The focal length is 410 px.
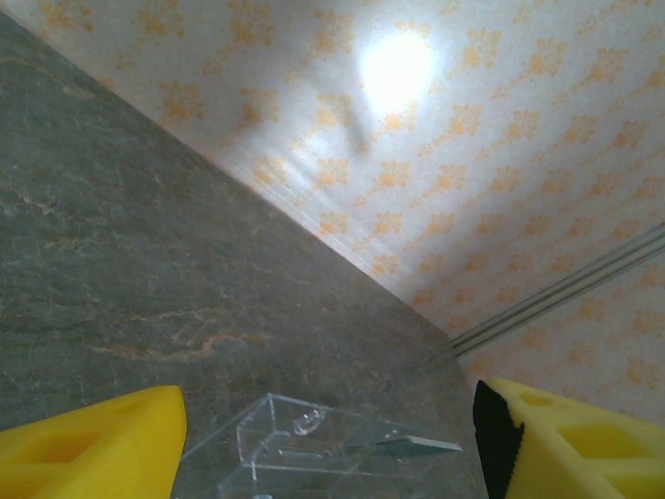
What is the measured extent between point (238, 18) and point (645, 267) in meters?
0.840

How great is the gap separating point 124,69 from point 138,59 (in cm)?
2.1

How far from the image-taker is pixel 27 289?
0.261 m

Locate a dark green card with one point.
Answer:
[416, 448]

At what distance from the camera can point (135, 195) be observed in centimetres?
39.1

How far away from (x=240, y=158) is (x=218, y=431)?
1.200 ft

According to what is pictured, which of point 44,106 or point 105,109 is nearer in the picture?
point 44,106

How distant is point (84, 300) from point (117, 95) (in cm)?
28.6

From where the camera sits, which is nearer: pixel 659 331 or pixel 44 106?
pixel 44 106

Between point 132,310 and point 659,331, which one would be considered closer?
point 132,310

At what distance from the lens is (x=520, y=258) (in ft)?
2.607

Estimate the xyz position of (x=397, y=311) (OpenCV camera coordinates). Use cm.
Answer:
(13.1, 11.4, 76.9)

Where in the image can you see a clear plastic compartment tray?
(312,447)

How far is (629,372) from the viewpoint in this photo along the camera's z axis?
28.41 inches

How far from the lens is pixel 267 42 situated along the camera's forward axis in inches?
18.43

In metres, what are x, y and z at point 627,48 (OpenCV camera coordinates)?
(0.396, -0.267, 0.535)

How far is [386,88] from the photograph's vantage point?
0.527 metres

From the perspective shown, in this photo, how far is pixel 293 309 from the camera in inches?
19.43

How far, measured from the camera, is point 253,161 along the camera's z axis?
567mm
